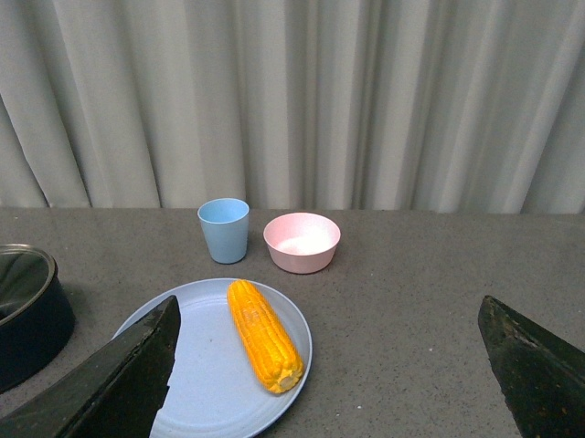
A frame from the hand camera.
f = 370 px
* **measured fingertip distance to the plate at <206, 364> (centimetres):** 35
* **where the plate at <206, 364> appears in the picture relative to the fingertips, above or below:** below
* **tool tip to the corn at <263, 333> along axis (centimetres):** 20
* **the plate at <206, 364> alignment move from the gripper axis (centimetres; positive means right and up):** -11, -27
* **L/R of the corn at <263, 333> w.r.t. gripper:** left
